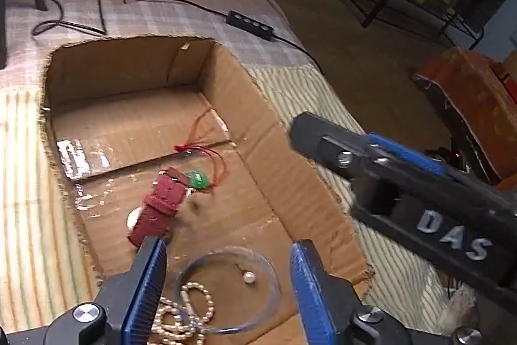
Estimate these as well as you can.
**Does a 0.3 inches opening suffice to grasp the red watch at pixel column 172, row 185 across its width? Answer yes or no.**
No.

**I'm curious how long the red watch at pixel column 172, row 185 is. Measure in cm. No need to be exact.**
Around 5 centimeters, longest side.

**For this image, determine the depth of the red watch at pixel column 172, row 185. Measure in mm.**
Somewhere near 214 millimeters.

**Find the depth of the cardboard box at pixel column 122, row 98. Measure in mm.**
Maybe 307 millimeters.

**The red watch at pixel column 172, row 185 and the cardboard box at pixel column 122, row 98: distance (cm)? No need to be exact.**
I'd say 13 centimeters.

